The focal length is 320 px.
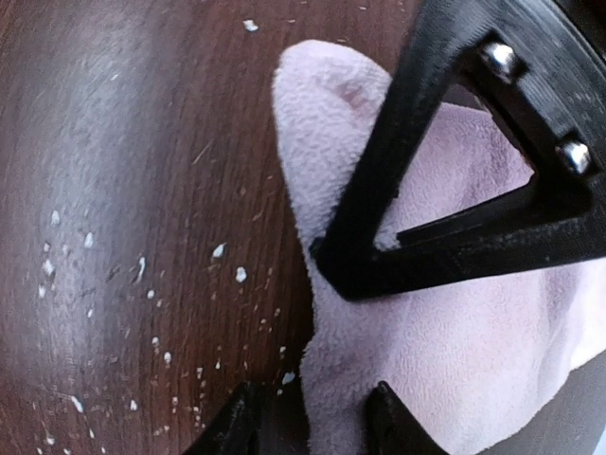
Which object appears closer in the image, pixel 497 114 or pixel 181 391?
pixel 497 114

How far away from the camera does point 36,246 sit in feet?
0.24

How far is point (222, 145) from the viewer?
93mm

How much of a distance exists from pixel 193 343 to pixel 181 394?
2.0 centimetres

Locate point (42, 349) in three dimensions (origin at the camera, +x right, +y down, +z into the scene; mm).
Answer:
(-86, 40, 74)

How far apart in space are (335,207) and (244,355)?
5.7 centimetres

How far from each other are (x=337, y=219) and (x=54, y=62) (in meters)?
0.10

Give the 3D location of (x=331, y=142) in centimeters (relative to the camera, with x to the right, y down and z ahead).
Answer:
(0.6, -2.1, 8.0)

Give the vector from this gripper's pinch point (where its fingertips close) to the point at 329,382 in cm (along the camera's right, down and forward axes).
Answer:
(0.5, -0.5, 0.1)

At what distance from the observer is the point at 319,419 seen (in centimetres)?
9.4

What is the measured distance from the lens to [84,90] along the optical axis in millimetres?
77

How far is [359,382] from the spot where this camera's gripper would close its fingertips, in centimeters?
1.6

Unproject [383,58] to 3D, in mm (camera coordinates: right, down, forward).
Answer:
(30, -65, 111)

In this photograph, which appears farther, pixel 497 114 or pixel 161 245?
pixel 161 245

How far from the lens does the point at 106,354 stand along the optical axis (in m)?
0.08

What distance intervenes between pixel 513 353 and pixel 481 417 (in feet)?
0.11

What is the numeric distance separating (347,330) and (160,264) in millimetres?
59

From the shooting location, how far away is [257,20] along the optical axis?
9.5 centimetres

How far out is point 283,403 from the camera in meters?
0.10

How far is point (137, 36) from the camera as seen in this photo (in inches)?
3.22

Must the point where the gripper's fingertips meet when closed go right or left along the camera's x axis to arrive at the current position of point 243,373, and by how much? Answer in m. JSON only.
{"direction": "left", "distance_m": 0.023}

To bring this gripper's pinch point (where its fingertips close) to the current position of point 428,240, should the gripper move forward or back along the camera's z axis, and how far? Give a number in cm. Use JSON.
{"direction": "back", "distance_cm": 2.3}

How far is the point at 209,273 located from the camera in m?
0.09

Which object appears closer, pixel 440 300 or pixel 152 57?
pixel 152 57

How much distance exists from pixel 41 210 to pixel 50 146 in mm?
20
